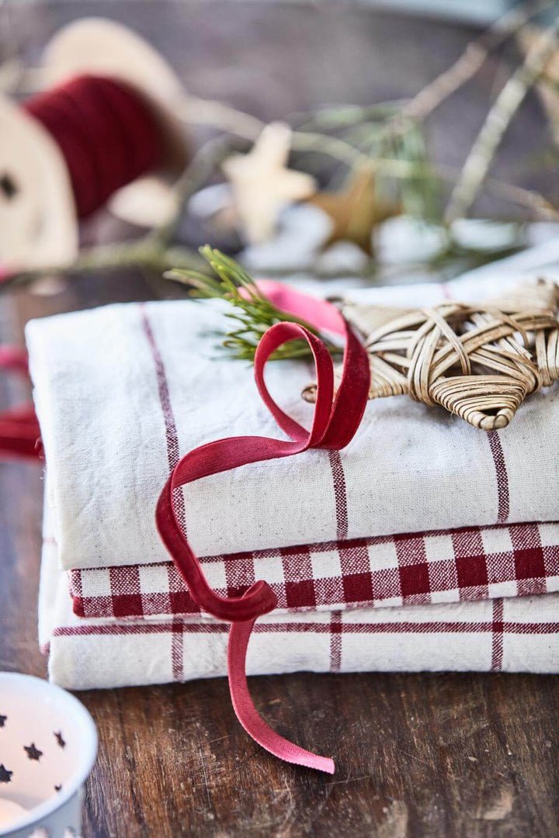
* **gripper opening for the red yarn on spool:** 7.3 centimetres
* **the red yarn on spool-the pine sprig at [243, 306] closer to camera:** The pine sprig
